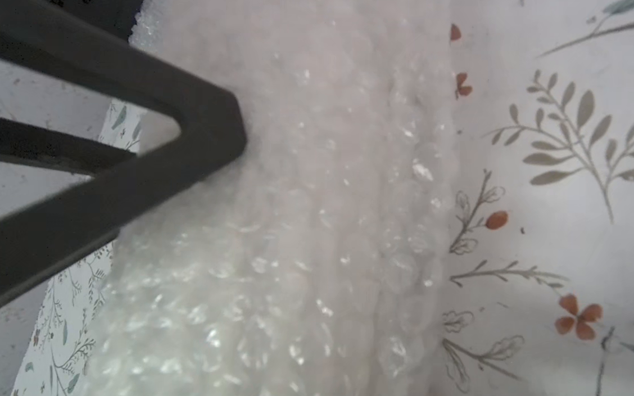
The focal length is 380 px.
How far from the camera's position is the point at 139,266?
0.107 meters

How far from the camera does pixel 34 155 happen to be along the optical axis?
0.467 feet

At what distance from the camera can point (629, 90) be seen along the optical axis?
105 millimetres

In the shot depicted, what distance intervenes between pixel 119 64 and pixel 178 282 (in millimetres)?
47

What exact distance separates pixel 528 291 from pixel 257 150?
0.301 feet

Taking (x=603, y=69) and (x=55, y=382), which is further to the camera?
(x=55, y=382)

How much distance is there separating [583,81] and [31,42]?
14.2 cm

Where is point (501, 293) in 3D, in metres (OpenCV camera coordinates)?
(0.062, 0.030, 0.115)

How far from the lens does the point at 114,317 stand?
10.5 centimetres

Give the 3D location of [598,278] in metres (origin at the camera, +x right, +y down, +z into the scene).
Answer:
(0.083, 0.022, 0.096)

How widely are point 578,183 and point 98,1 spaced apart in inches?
16.00

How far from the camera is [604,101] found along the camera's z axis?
110 millimetres

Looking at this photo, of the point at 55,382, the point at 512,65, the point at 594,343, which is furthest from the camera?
the point at 55,382

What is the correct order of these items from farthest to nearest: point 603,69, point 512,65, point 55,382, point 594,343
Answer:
point 55,382
point 512,65
point 603,69
point 594,343

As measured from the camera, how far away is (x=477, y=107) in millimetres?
143

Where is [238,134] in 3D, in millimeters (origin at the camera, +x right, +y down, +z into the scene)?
(-19, -15, 104)

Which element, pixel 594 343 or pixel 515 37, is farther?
pixel 515 37

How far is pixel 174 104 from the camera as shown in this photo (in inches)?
3.80

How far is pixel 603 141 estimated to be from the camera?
106 millimetres

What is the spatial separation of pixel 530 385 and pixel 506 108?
0.091m

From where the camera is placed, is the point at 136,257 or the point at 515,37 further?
the point at 515,37

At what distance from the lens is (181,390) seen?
3.60 inches
